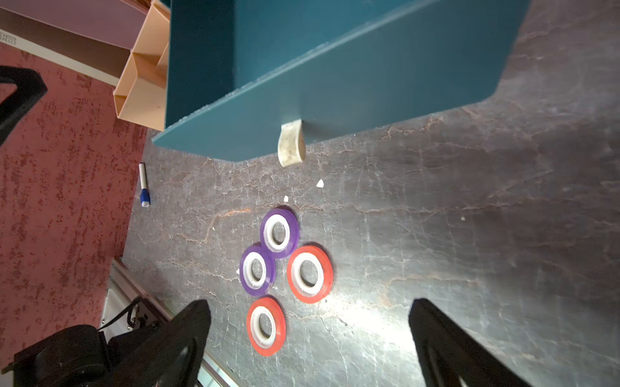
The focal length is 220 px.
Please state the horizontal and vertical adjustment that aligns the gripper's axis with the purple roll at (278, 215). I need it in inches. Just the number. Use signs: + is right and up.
(-1.3, -2.0)
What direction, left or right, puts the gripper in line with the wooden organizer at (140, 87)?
left
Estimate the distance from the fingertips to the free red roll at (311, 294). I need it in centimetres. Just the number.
13.1
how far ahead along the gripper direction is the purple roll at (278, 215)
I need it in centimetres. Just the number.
15.2
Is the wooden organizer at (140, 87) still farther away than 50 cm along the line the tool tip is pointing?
no
